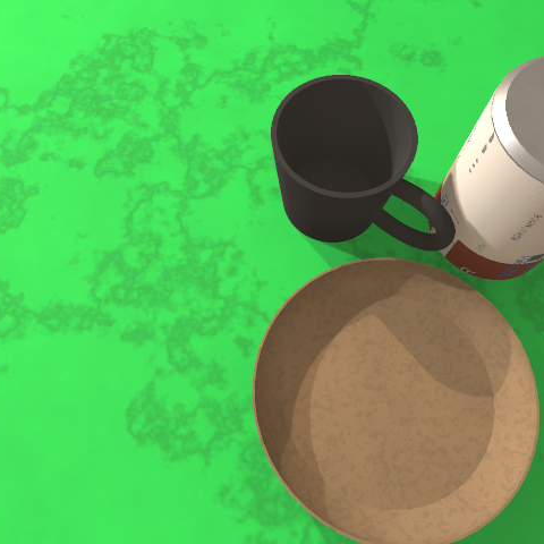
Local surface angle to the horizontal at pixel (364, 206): 84 deg
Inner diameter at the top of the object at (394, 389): 14.5 centimetres
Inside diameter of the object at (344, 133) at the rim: 7.0 centimetres
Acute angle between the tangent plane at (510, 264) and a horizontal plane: 90 deg
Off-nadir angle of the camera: 21 deg
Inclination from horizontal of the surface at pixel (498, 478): 43 deg
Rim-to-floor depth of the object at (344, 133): 6.7 centimetres
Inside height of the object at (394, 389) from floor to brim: 1.7 centimetres
